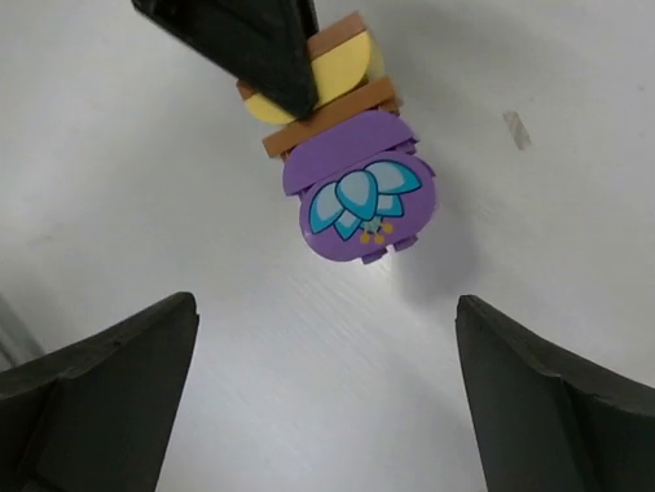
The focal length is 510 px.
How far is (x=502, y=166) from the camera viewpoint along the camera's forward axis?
34.9 cm

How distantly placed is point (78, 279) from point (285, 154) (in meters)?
0.305

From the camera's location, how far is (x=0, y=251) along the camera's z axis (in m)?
0.489

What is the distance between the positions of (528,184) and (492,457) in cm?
26.6

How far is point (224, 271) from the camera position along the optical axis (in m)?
0.407

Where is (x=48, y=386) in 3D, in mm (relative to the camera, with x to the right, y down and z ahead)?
(-44, 22, 81)

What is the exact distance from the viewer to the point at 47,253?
470 millimetres

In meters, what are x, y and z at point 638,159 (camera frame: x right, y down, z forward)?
(0.203, -0.056, 0.321)

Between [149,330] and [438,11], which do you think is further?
[438,11]

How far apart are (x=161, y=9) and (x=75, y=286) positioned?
1.026 feet

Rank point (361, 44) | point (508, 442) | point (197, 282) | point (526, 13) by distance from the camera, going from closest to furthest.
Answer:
point (508, 442) → point (361, 44) → point (526, 13) → point (197, 282)

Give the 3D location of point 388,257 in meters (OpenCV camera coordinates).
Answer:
(0.044, 0.008, 0.365)

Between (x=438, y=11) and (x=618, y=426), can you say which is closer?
(x=618, y=426)

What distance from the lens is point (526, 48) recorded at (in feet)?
1.171

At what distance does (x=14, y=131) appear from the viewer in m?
0.509

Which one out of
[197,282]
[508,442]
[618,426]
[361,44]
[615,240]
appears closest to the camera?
[618,426]

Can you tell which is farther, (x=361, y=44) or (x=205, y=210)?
(x=205, y=210)

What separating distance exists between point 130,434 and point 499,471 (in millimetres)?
79

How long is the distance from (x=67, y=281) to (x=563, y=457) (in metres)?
0.465

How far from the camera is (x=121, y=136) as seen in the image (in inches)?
18.25

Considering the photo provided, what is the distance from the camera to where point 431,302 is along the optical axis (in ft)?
1.151

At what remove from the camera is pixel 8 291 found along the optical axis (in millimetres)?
477

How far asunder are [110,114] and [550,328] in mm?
413
